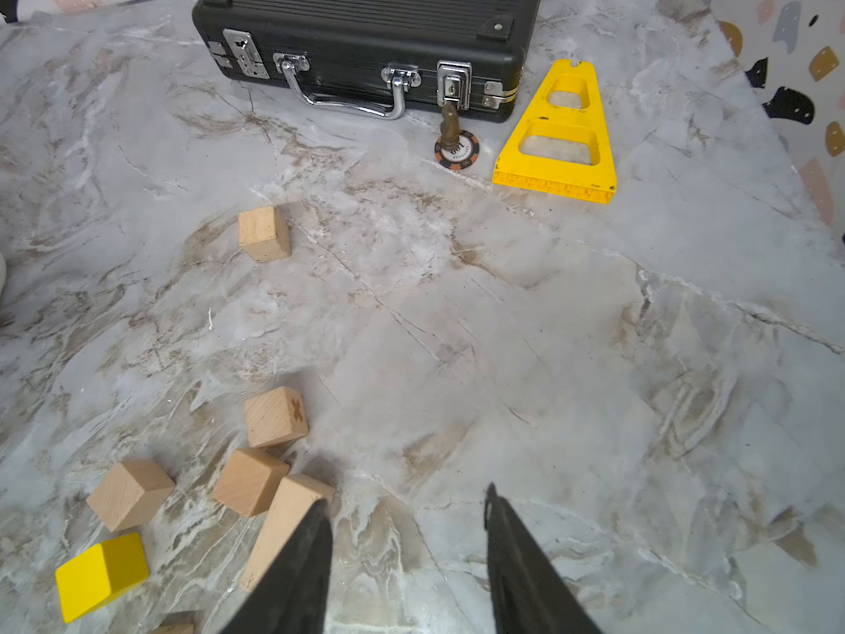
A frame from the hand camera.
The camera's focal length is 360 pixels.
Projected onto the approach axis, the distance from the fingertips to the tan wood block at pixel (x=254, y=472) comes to 9.5 cm.
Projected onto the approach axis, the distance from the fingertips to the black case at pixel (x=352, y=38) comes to 29.1 cm.
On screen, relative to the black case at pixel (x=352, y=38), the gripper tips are lower.
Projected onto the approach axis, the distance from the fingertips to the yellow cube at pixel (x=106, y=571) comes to 6.2 cm.
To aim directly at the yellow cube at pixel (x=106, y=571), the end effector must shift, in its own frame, down.
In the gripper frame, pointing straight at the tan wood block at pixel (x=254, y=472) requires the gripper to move down.
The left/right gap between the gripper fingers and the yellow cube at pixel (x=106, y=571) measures 18.3 cm to the left.
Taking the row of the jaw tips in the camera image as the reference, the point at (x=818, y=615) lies below it.
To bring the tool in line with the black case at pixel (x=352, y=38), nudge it left.
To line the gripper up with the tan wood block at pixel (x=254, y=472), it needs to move 9.9 cm to the left.
